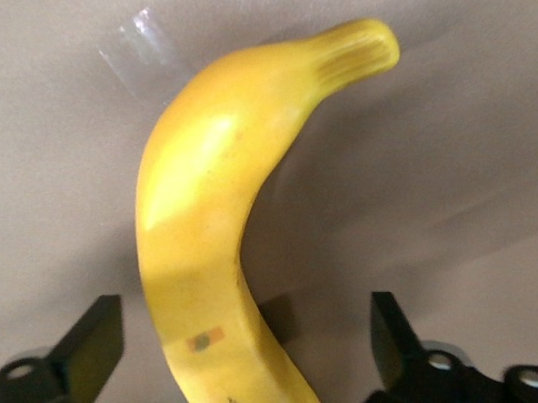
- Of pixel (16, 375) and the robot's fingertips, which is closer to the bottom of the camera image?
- pixel (16, 375)
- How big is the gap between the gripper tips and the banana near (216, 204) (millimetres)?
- 59 millimetres
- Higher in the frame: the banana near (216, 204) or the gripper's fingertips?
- the banana near (216, 204)
